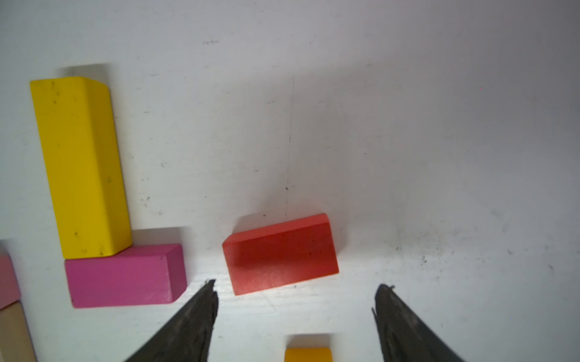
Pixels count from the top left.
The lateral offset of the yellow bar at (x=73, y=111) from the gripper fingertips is 11.9 centimeters left.
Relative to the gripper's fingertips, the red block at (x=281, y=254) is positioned 1.0 centimeters left, 0.4 centimeters up and 2.1 centimeters forward.
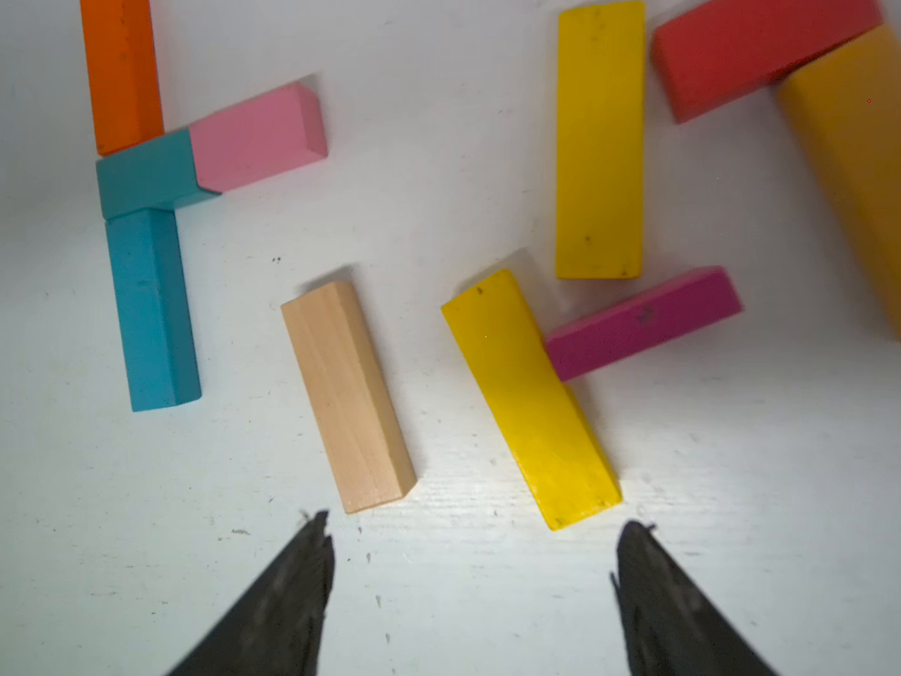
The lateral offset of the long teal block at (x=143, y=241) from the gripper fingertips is 15.7 centimeters left.
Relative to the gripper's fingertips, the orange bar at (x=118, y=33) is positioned 17.2 centimeters left, 10.0 centimeters up and 17.7 centimeters forward.
